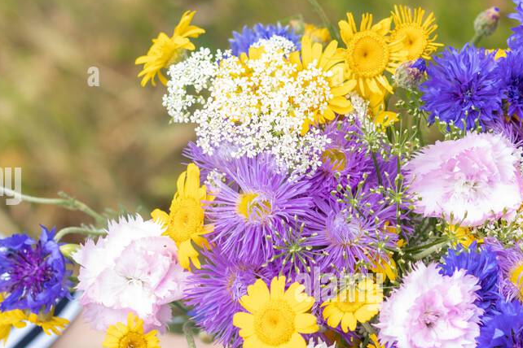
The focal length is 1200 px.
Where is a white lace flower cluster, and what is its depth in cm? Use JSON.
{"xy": [252, 103], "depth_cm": 40.4}
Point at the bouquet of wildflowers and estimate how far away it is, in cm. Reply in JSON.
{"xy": [396, 297], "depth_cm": 40.0}
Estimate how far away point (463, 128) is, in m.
0.414
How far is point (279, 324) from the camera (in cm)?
39.3
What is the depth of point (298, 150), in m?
0.403
